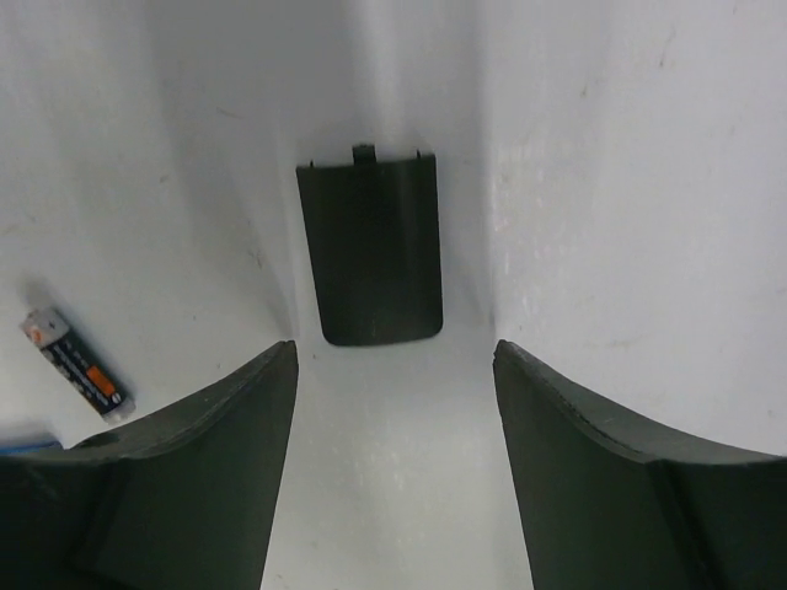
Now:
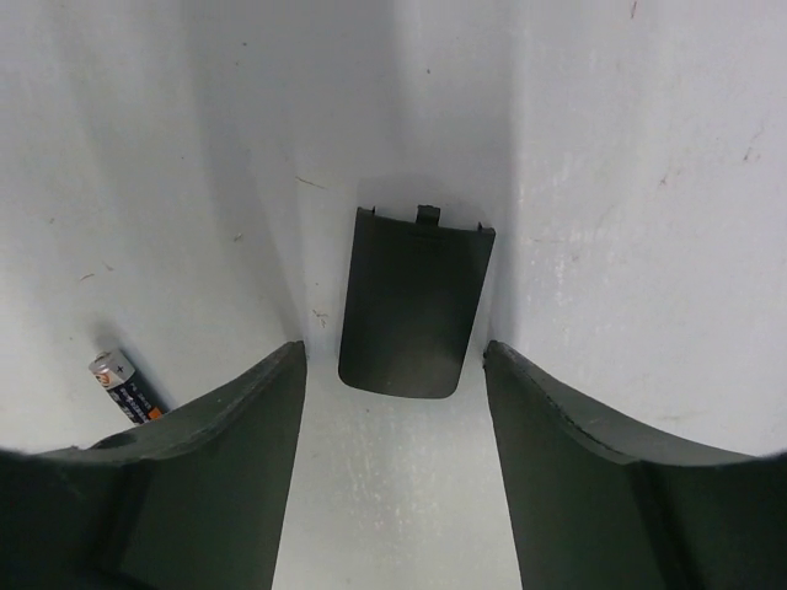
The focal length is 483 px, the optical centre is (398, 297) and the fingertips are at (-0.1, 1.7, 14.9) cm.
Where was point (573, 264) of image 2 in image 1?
[505, 186]
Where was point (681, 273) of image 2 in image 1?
[612, 187]
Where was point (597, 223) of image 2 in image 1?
[523, 139]
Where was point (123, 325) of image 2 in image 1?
[54, 281]
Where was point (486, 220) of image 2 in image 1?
[423, 144]
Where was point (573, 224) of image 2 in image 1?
[500, 142]
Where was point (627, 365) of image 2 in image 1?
[570, 290]
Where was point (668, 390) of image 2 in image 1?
[613, 314]
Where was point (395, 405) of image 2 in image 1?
[381, 357]
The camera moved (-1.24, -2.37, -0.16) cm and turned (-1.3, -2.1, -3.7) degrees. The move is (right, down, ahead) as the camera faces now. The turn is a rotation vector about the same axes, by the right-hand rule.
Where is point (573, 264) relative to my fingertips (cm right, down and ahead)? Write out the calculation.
In image 1: (505, 186)
Lens distortion: small
Without the rotation = (505, 186) rotated by (1.3, 2.1, 3.7) degrees = (532, 181)
Parallax in y = 181 − 264 = -83 px
Pixels from centre = 181 − 297 = -116 px
Depth = (focal length × move down − pixels from centre × move ahead) ÷ parallax = (483 × (-2.37) − (-116) × (-0.16)) ÷ (-83) = (-1144.71 − 18.56) ÷ (-83) = -1163.27 ÷ (-83) = 14.0 cm
Right of the camera = (x − centre x) × depth ÷ focal length = (573 − 398) × 14.0 ÷ 483 = 5.1 cm
Down from the camera = (y − centre y) × depth ÷ focal length = (264 − 297) × 14.0 ÷ 483 = -1.0 cm
Offset = (right, down, depth) − fingertips = (5.1, -1.0, 14.0) − (-0.1, 1.7, 14.9) = (5.2, -2.7, -0.9) cm
Between the fingers? no
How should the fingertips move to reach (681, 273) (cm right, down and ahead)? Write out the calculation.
In image 1: (612, 187)
Lens distortion: small
Without the rotation = (612, 187) rotated by (1.3, 2.1, 3.7) degrees = (642, 188)
Parallax in y = 188 − 273 = -85 px
Pixels from centre = 188 − 297 = -109 px
Depth = (focal length × move down − pixels from centre × move ahead) ÷ parallax = (483 × (-2.37) − (-109) × (-0.16)) ÷ (-85) = (-1144.71 − 17.44) ÷ (-85) = -1162.15 ÷ (-85) = 13.7 cm
Right of the camera = (x − centre x) × depth ÷ focal length = (681 − 398) × 13.7 ÷ 483 = 8.0 cm
Down from the camera = (y − centre y) × depth ÷ focal length = (273 − 297) × 13.7 ÷ 483 = -0.7 cm
Offset = (right, down, depth) − fingertips = (8.0, -0.7, 13.7) − (-0.1, 1.7, 14.9) = (8.1, -2.4, -1.2) cm
Between the fingers? no
